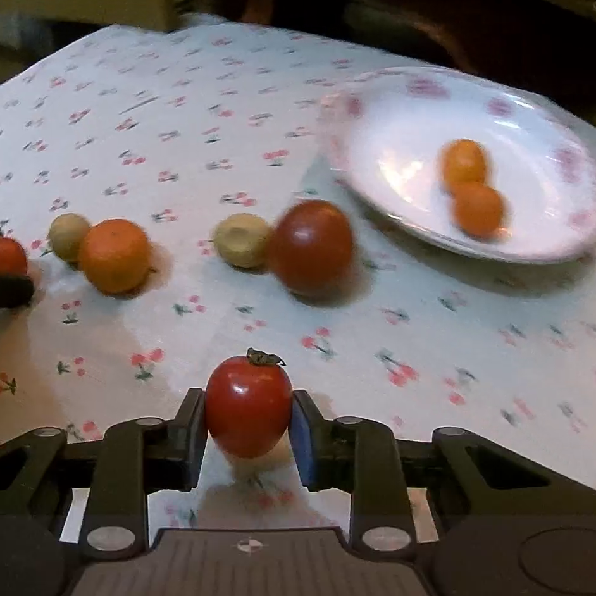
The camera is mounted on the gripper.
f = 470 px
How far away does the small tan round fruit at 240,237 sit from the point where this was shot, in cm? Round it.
It's about 22 centimeters away.
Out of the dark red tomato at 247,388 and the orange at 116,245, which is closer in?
Looks like the dark red tomato.
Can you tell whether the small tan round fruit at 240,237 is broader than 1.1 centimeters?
yes
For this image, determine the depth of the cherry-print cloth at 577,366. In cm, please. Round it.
Roughly 19 centimeters.
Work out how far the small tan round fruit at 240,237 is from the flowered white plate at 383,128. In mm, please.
About 140 millimeters, straight-line.
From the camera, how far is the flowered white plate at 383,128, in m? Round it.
The camera is 0.29 meters from the flowered white plate at 383,128.
